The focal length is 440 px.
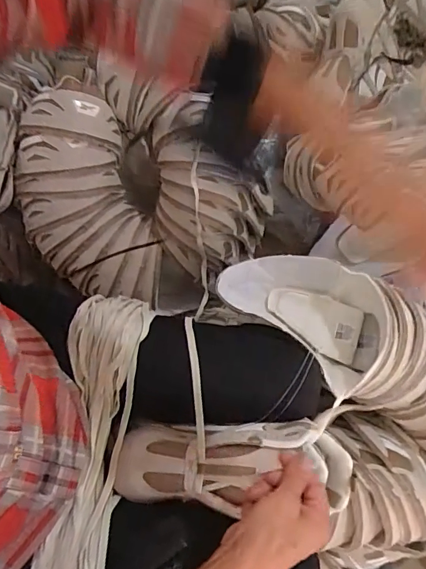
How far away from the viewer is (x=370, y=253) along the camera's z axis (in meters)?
0.886

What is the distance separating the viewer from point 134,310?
523 mm

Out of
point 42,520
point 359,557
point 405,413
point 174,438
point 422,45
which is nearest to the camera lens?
point 42,520

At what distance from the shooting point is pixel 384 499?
0.541 m

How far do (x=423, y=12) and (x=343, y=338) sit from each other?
2.100 feet

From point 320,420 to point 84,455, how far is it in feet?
0.852

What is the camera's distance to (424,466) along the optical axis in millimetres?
559

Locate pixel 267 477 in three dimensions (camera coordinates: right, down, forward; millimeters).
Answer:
(50, 175, 396)

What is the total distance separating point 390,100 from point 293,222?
0.886 ft

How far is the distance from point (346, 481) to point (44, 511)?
0.311 metres

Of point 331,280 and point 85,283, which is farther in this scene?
point 85,283

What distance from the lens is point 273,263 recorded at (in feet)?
2.054

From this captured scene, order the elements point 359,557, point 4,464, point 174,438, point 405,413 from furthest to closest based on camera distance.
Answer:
1. point 359,557
2. point 405,413
3. point 174,438
4. point 4,464

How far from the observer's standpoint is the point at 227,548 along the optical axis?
0.334m

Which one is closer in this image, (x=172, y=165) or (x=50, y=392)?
(x=50, y=392)

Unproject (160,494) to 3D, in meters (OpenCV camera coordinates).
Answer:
(-0.055, 0.219, 0.456)

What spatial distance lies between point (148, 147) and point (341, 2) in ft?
1.583

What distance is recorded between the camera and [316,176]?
75.1cm

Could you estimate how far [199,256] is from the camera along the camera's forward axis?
0.736 meters

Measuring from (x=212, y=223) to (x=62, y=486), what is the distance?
0.430 metres

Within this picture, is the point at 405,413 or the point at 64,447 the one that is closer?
the point at 64,447

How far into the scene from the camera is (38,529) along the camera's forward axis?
394 millimetres

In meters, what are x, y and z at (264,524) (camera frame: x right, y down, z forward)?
(0.041, 0.187, 0.340)
